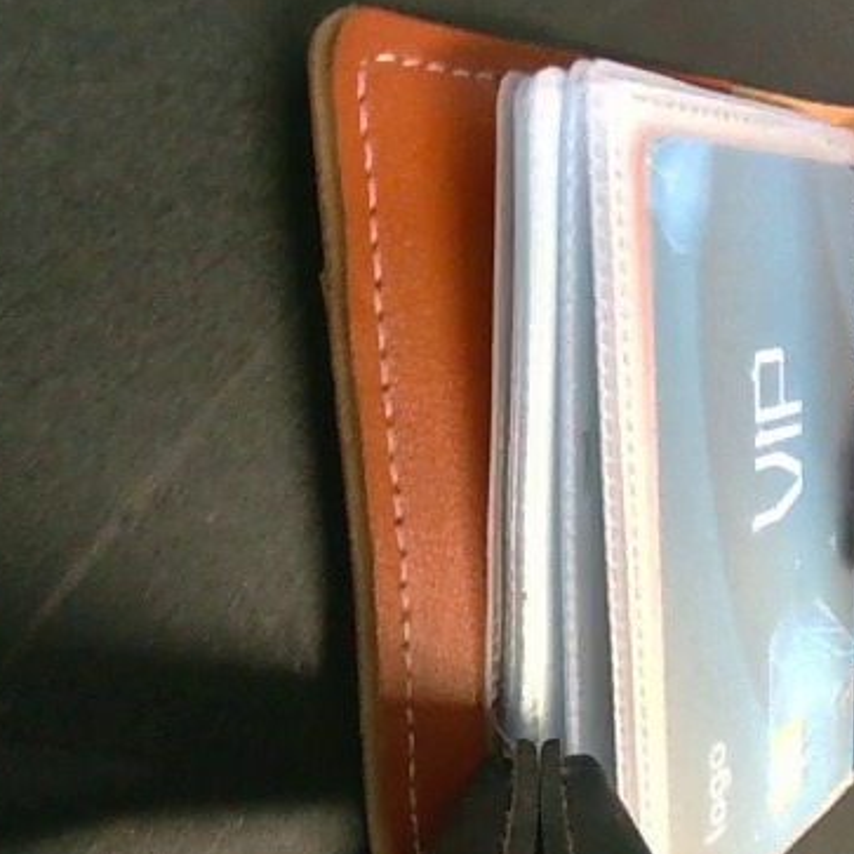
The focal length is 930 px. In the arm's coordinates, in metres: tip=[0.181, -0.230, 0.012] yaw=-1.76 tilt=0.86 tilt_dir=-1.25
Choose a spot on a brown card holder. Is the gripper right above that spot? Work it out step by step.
Brown card holder: at (401, 85)
Spot straight below the gripper: (492, 781)
Gap right in the image ≈ -0.019 m
Gap up in the image ≈ 0.068 m
Image right, in the arm's axes = (cos(yaw), sin(yaw)) = (cos(-1.76), sin(-1.76)) = (-0.188, -0.982)
Image up, in the arm's axes = (-sin(yaw), cos(yaw)) = (0.982, -0.188)
Move = gap right · image right + gap up · image up = -0.019 · (-0.188, -0.982) + 0.068 · (0.982, -0.188) = (0.070, 0.006) m
Target = tip + move = (0.181, -0.230) + (0.070, 0.006) = (0.251, -0.224) m
Distance to move = √(0.070² + 0.006²) = 0.070 m
Lined up (within 0.02 m)? 0.070 ≥ 0.02, so no
